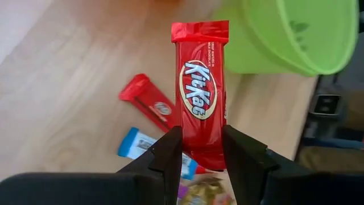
Q1. What is the longest dimension of the red KitKat wrapper at x=200, y=90?
A1. Roughly 8.0 cm.

Q2. Wider than 5.5 cm? I mean the red KitKat wrapper at x=200, y=90. Reply YES or NO.
A2. NO.

